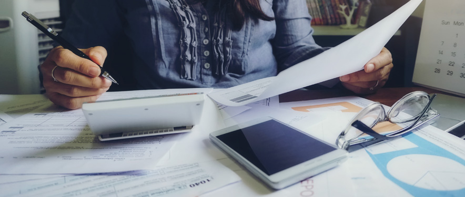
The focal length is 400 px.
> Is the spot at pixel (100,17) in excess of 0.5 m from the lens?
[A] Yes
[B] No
A
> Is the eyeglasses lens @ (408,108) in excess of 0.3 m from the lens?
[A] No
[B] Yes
B
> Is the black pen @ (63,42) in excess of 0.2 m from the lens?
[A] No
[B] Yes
B
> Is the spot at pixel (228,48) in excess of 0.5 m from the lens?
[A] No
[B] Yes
B
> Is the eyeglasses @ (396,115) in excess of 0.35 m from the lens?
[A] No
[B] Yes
B
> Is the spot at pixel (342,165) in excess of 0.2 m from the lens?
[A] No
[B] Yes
B
